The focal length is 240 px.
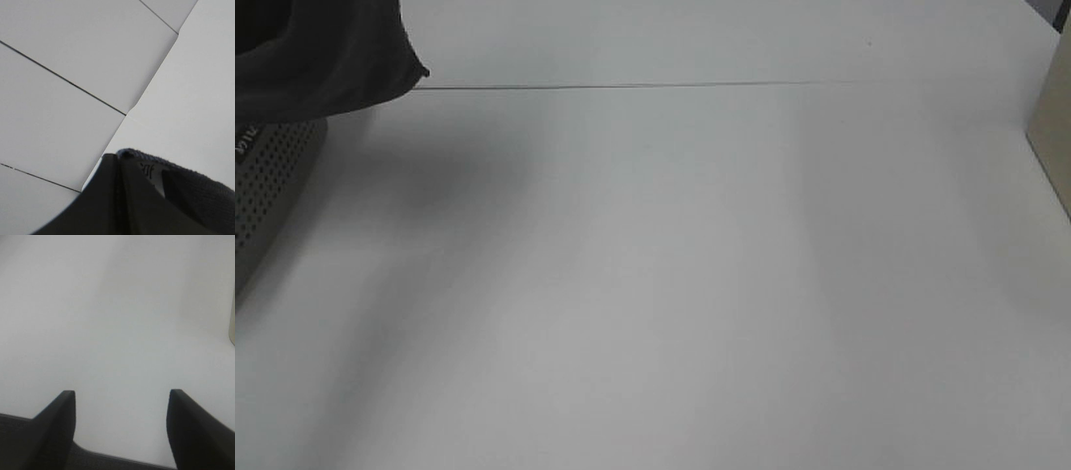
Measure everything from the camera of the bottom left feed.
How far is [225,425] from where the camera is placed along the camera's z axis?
12.89 inches

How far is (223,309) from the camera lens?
16.82 inches

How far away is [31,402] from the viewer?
34.7 cm

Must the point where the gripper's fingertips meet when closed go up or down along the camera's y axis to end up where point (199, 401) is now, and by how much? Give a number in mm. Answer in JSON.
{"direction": "down", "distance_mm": 41}

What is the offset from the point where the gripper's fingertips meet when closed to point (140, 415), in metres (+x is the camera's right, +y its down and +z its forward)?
(0.030, 0.059, 0.214)

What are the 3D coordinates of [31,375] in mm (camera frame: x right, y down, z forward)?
(-127, 34, 367)

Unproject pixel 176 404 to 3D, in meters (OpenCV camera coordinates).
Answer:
(0.025, 0.022, 0.104)

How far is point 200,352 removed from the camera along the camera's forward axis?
0.385 m

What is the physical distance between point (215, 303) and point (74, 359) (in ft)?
0.872

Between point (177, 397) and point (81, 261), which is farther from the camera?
point (81, 261)

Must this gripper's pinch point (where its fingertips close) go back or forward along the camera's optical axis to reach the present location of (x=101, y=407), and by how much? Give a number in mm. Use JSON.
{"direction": "forward", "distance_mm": 221}

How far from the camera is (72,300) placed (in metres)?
0.442

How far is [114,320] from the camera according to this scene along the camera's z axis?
418mm

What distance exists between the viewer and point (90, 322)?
0.418 meters

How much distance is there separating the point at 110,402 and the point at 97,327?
5.16 inches

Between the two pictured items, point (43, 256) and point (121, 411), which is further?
point (43, 256)

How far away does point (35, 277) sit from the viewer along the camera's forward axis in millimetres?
472

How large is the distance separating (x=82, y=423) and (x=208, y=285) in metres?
0.335

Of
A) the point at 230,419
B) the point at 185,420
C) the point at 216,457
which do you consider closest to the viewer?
the point at 216,457

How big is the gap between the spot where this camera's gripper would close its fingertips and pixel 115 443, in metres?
0.216

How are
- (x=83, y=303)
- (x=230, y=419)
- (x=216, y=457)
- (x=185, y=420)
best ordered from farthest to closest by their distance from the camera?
(x=83, y=303) > (x=230, y=419) > (x=185, y=420) > (x=216, y=457)

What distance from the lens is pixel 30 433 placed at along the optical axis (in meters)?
0.080

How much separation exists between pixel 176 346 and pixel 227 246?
28.5 centimetres

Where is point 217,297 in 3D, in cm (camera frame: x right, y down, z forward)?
(18.2, -9.9, 44.1)

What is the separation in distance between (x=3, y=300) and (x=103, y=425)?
0.951ft

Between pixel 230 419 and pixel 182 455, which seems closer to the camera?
pixel 182 455

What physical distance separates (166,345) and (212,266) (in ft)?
0.701
